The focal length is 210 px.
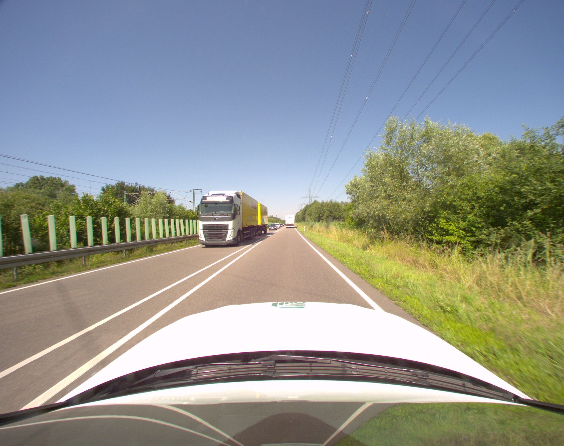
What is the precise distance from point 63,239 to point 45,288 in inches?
324

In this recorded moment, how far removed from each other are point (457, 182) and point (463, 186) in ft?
1.23

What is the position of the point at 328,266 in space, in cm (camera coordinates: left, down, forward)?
(-145, 152, 717)

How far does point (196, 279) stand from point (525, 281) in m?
7.29

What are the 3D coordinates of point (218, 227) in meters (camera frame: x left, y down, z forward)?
(4.78, 0.38, 14.88)

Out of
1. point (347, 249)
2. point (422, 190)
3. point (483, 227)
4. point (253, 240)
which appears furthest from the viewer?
point (253, 240)

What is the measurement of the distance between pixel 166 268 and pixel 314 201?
55.1 meters

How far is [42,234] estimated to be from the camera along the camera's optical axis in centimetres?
910

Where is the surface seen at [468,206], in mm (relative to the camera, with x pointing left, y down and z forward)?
(-6568, -524, 7584)

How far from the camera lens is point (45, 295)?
487 cm

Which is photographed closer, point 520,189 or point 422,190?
point 520,189

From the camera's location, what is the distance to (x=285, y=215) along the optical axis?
2446 inches

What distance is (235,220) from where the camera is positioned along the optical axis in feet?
48.4

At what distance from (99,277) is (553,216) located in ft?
41.7

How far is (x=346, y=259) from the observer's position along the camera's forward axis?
26.8ft

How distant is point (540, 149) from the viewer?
541 cm

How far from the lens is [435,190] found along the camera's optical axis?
860 centimetres

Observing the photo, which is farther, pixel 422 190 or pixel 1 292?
pixel 422 190

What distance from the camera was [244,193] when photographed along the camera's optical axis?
1716 centimetres

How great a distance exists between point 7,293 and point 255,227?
62.5 feet

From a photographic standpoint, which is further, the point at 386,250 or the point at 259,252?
the point at 259,252

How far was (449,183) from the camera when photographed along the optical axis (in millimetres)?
7890

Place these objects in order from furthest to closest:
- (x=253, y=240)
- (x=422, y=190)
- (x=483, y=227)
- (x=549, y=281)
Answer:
(x=253, y=240) → (x=422, y=190) → (x=483, y=227) → (x=549, y=281)
